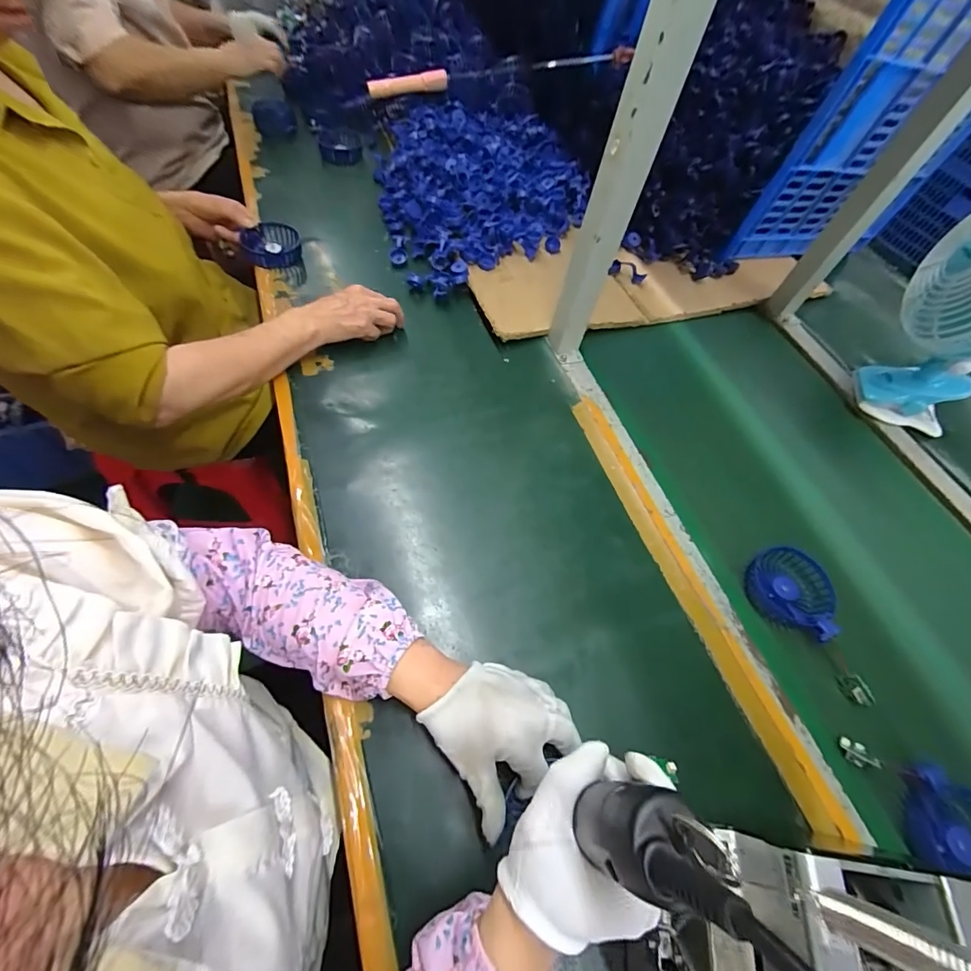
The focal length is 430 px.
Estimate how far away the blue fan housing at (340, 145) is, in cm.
90.7
